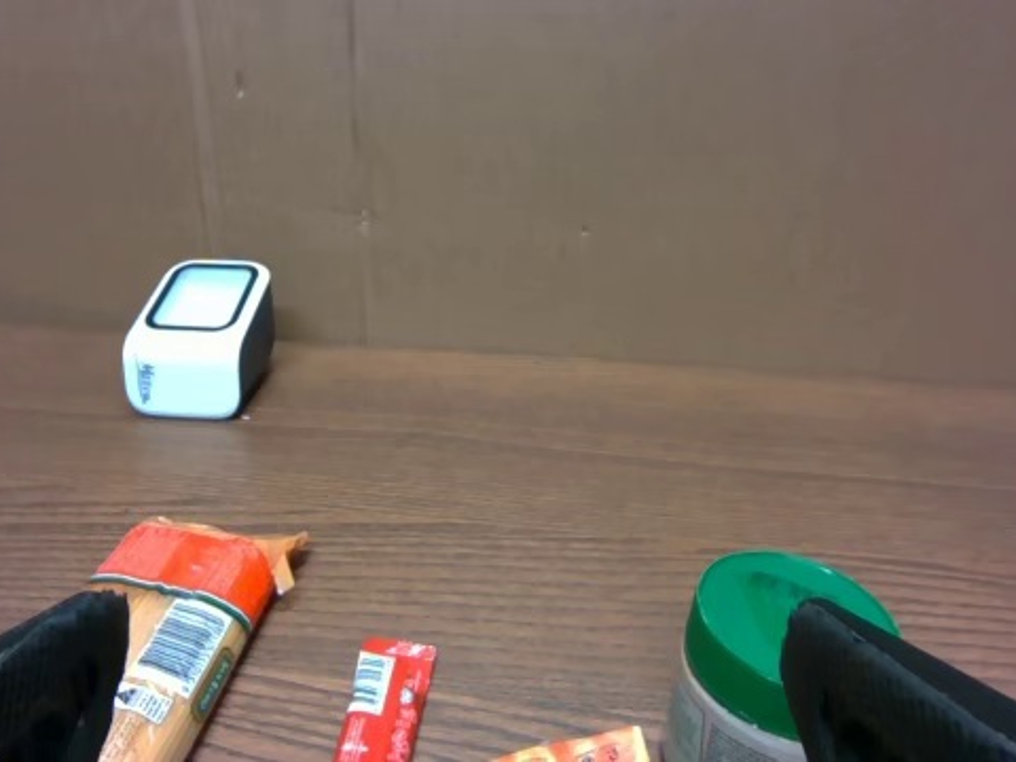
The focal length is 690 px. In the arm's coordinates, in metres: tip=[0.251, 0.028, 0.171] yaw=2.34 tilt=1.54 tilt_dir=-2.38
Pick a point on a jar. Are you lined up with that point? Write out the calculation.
Jar: at (729, 727)
Going straight down, the gripper lands: below the image
Offset right in the image ≈ 0.090 m
Offset up in the image ≈ 0.080 m
Image right, in the arm's axes = (cos(yaw), sin(yaw)) = (cos(2.34), sin(2.34)) = (-0.696, 0.718)
Image up, in the arm's axes = (-sin(yaw), cos(yaw)) = (-0.718, -0.696)
Move = offset right × image right + offset up × image up = 0.090 × (-0.696, 0.718) + 0.080 × (-0.718, -0.696) = (-0.120, 0.009) m
Goal = tip + move = (0.251, 0.028) + (-0.120, 0.009) = (0.131, 0.037) m
Distance to move = √((-0.120)² + 0.009²) = 0.120 m
Lined up (within 0.02 m)? 0.120 ≥ 0.02, so no
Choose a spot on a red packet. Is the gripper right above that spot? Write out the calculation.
Red packet: at (394, 665)
Going straight down, the gripper lands: below the image
Offset right in the image ≈ -0.026 m
Offset up in the image ≈ 0.145 m
Image right, in the arm's axes = (cos(yaw), sin(yaw)) = (cos(2.34), sin(2.34)) = (-0.696, 0.718)
Image up, in the arm's axes = (-sin(yaw), cos(yaw)) = (-0.718, -0.696)
Move = offset right × image right + offset up × image up = -0.026 × (-0.696, 0.718) + 0.145 × (-0.718, -0.696) = (-0.086, -0.120) m
Goal = tip + move = (0.251, 0.028) + (-0.086, -0.120) = (0.165, -0.092) m
Distance to move = √((-0.086)² + (-0.120)²) = 0.148 m
Lined up (within 0.02 m)? 0.148 ≥ 0.02, so no
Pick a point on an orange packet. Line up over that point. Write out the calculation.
Orange packet: at (197, 574)
Going straight down, the gripper lands: below the image
Offset right in the image ≈ -0.120 m
Offset up in the image ≈ 0.176 m
Image right, in the arm's axes = (cos(yaw), sin(yaw)) = (cos(2.34), sin(2.34)) = (-0.696, 0.718)
Image up, in the arm's axes = (-sin(yaw), cos(yaw)) = (-0.718, -0.696)
Move = offset right × image right + offset up × image up = -0.120 × (-0.696, 0.718) + 0.176 × (-0.718, -0.696) = (-0.043, -0.209) m
Goal = tip + move = (0.251, 0.028) + (-0.043, -0.209) = (0.208, -0.181) m
Distance to move = √((-0.043)² + (-0.209)²) = 0.213 m
Lined up to begin with (within 0.02 m)? 0.213 ≥ 0.02, so no
